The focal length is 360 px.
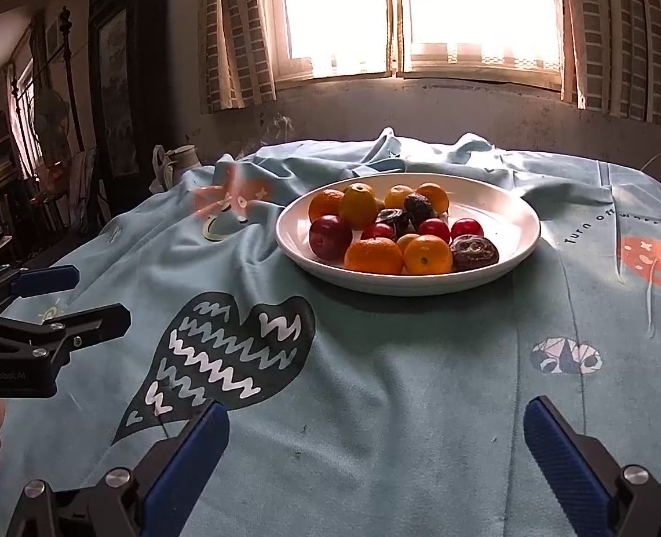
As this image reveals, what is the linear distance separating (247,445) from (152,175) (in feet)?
5.38

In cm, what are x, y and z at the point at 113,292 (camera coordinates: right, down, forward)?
(-24.6, 2.1, 34.7)

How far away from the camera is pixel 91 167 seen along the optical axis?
1.62 meters

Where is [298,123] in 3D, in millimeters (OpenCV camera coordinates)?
(-137, -559, 1298)

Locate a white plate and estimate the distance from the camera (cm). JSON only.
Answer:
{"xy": [512, 211], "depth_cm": 34.0}

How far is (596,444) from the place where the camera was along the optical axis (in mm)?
64

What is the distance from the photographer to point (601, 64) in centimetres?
57.5

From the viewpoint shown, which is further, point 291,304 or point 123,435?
point 291,304

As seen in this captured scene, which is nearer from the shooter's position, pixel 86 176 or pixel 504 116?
pixel 504 116

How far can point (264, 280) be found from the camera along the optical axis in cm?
30.9

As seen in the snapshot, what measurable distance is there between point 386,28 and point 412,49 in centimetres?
11.2

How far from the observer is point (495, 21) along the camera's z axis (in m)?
0.81

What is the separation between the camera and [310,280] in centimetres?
29.5

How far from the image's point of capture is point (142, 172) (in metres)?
1.52

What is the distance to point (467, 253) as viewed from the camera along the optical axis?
26.4 cm

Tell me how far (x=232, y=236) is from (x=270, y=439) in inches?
10.94

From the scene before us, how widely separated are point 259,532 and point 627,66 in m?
1.09

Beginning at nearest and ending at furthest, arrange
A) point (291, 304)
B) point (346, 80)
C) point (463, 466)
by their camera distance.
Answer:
point (463, 466), point (291, 304), point (346, 80)
